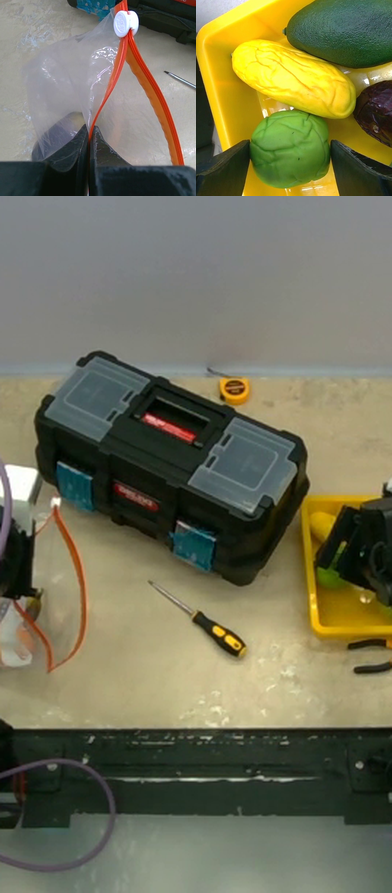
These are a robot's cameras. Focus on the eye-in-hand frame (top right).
With respect to the fingers, the yellow tray at (218,94) is located on the left.
The axial distance from the jaws to the yellow tray at (218,94) is 32 mm.
From the fingertips, the distance to the round green food at (290,147) comes to 23 mm.
